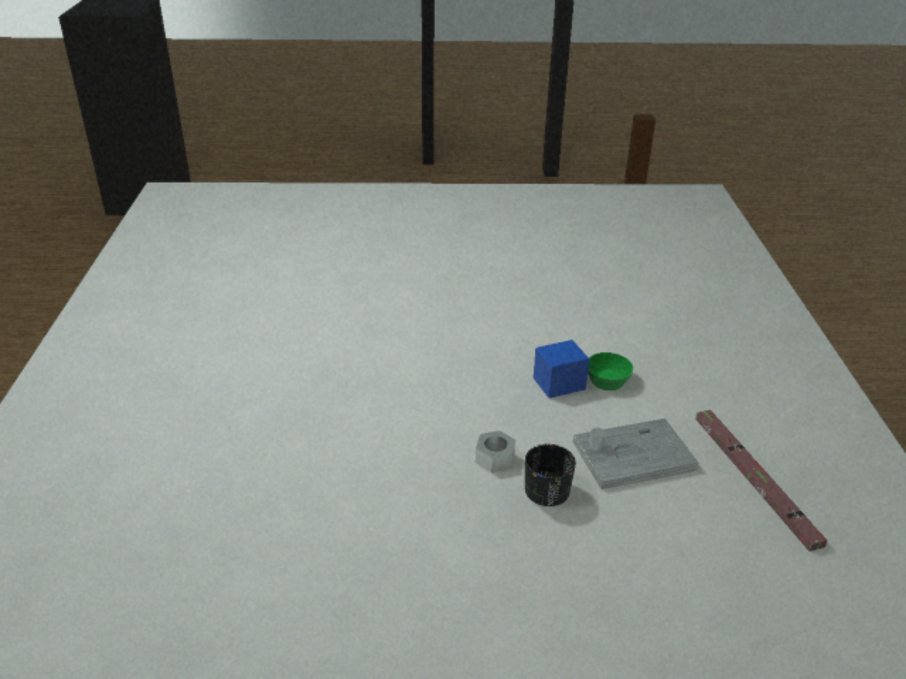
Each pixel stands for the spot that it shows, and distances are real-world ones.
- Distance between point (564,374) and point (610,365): 86 mm
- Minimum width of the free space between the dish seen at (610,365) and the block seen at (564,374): 6 mm
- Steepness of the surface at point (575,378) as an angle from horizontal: 90 degrees
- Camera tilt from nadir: 56 degrees
